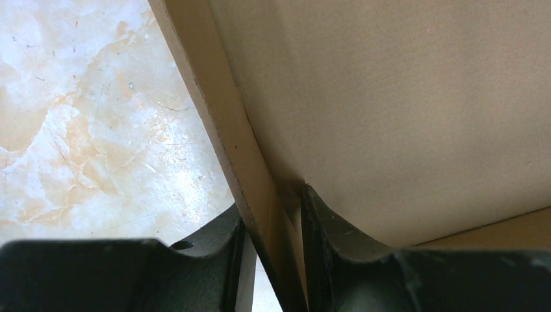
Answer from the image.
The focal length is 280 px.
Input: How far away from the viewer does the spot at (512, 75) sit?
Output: About 135mm.
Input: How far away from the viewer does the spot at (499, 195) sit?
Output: About 153mm.
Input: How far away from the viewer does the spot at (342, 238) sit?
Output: About 79mm.
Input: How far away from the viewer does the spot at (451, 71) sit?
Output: About 134mm.
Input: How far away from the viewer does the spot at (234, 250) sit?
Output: About 75mm.
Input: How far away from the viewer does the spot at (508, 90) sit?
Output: About 137mm.
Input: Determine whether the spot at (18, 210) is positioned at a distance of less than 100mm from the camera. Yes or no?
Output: No
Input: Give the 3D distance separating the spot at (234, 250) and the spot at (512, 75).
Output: Looks like 154mm.
